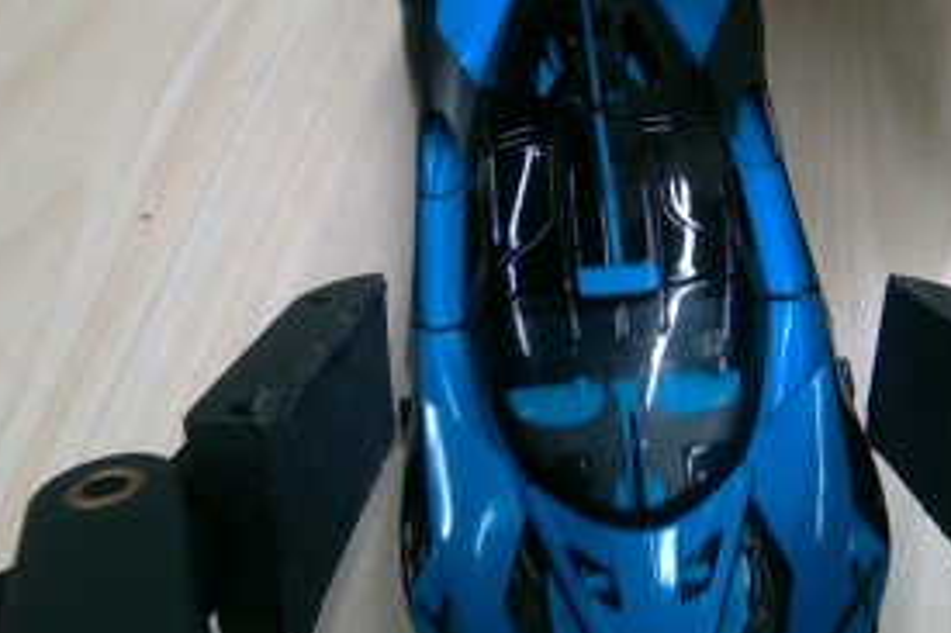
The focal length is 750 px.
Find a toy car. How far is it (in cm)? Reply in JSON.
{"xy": [644, 524], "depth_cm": 8.5}
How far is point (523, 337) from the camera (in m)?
0.093
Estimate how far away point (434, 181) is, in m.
0.107
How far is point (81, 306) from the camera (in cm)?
14.4
